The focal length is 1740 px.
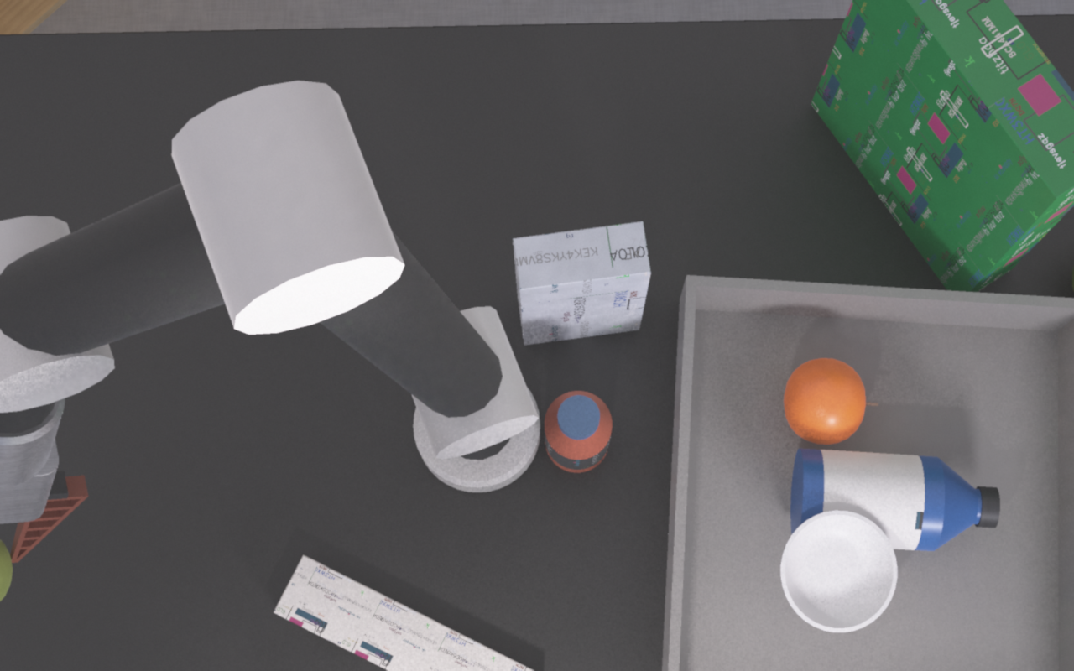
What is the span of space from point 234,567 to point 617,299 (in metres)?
0.36

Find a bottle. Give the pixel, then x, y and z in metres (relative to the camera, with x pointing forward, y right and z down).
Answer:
[891, 495], at (1.250, 0.254, 0.115)

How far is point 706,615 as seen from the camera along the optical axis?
130.1 centimetres

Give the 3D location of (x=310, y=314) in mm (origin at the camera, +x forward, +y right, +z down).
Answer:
(720, -93, -9)

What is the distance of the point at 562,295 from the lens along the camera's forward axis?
3.989 ft

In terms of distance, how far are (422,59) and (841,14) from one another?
110.8cm

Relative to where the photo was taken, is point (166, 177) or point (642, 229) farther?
point (166, 177)

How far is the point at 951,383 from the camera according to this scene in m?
1.34

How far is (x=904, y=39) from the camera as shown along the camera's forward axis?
1.16 meters

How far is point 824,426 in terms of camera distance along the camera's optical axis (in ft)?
4.19

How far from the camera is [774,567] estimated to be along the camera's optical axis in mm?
1309

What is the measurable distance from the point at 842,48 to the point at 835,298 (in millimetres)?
183

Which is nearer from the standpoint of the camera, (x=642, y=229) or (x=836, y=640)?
(x=642, y=229)

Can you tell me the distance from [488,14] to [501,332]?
130.1 centimetres

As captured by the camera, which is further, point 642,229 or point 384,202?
point 384,202

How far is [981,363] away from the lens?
134.2cm

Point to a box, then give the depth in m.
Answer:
(581, 282), 1.187 m

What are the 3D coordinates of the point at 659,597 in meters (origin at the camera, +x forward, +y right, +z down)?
(1.308, 0.092, 0.197)

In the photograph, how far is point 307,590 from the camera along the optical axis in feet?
4.19
